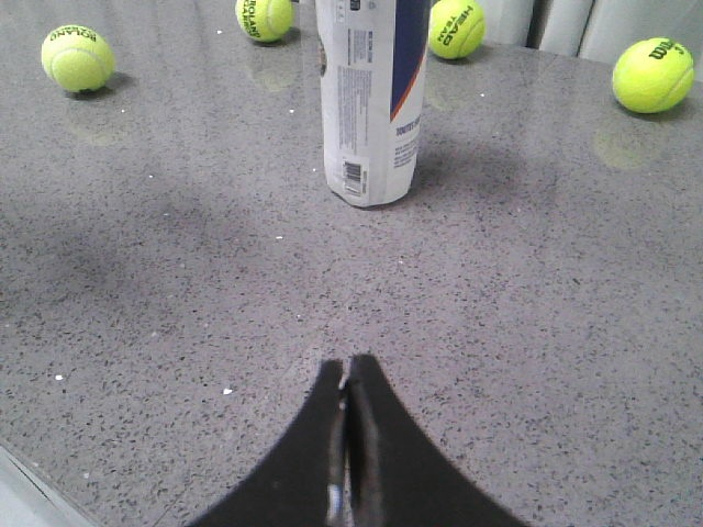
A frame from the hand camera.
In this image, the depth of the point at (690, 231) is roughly 15.7 inches.
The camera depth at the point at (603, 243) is 15.4 inches.
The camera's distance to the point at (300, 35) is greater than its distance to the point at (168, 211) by 9.9 inches.
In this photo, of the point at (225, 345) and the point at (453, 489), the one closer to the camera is the point at (453, 489).
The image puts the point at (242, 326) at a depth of 13.5 inches.
